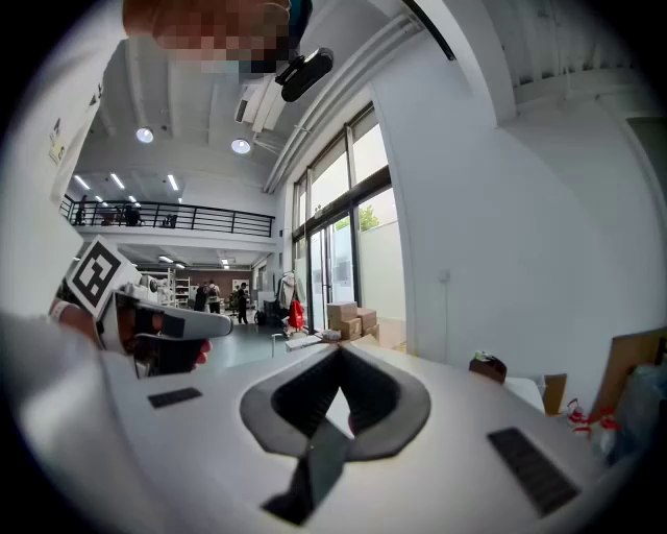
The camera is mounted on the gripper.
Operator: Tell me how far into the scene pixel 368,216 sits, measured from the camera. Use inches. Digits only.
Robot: 90.2
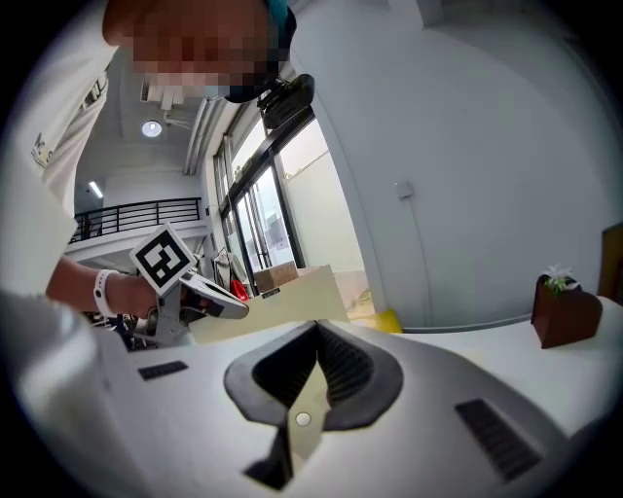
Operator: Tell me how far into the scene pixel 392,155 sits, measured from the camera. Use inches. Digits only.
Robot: 28.5
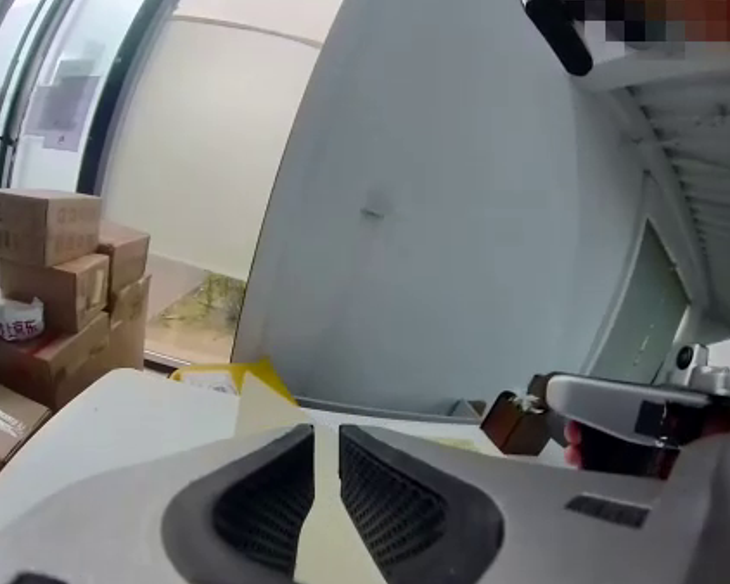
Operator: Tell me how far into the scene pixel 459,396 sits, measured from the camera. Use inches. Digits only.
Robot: 52.4
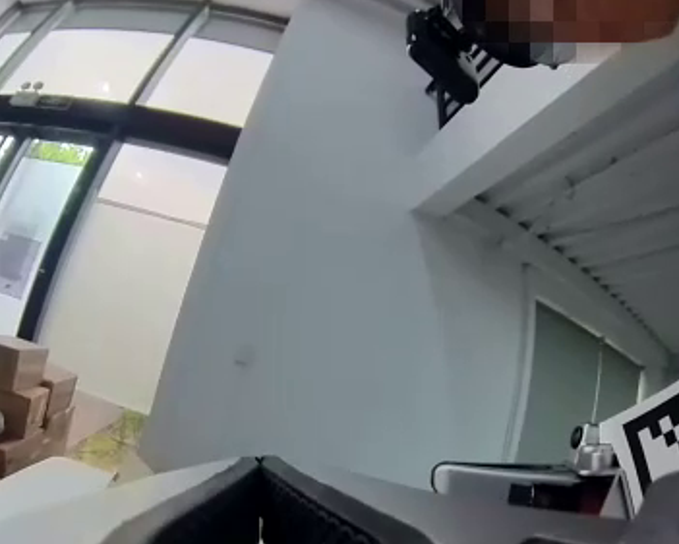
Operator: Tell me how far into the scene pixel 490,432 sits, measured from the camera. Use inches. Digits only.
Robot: 70.1
